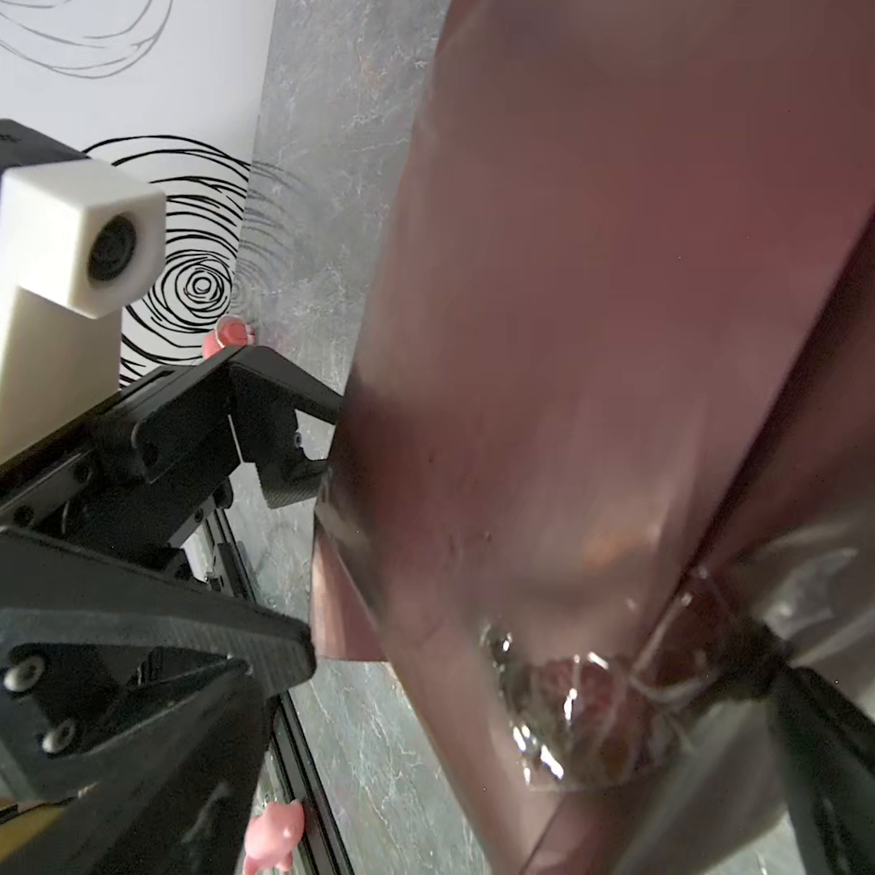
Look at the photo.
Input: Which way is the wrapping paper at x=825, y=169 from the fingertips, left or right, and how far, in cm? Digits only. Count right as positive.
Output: 3.5
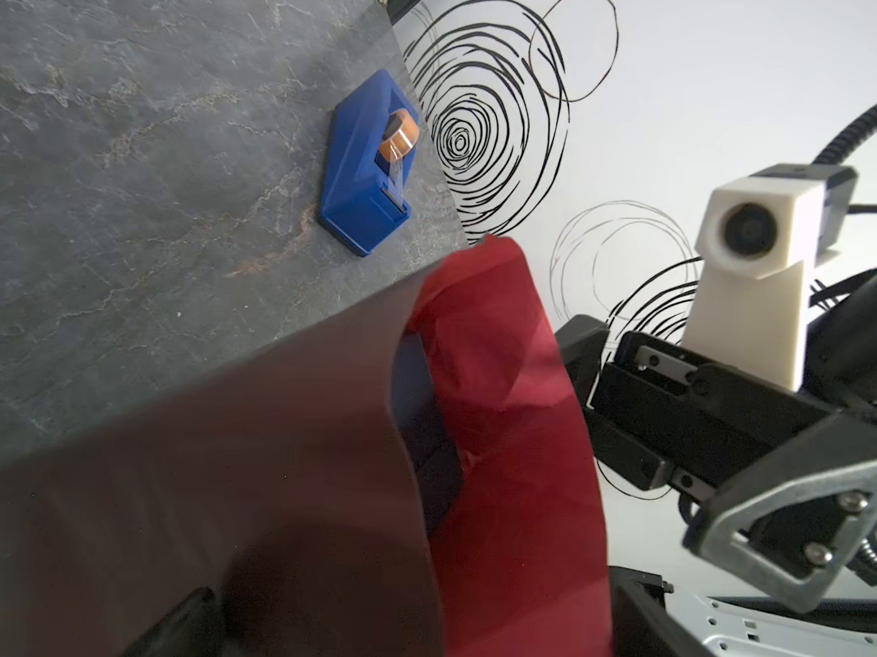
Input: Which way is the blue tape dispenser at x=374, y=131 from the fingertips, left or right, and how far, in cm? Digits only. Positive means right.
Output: -3.9
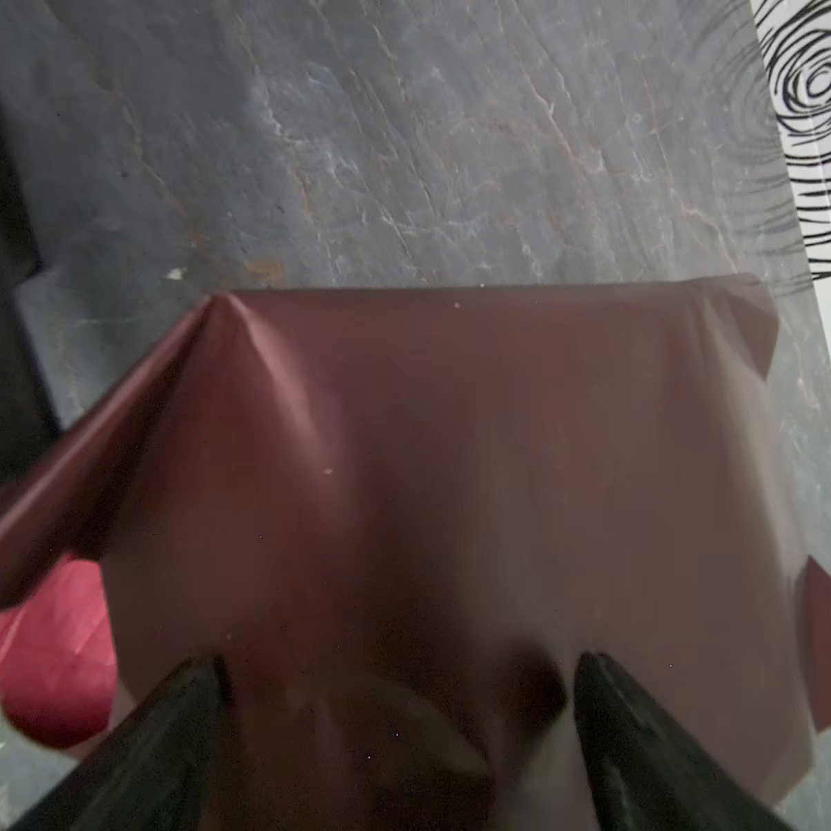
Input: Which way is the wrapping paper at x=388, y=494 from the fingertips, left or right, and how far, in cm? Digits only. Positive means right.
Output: -0.2
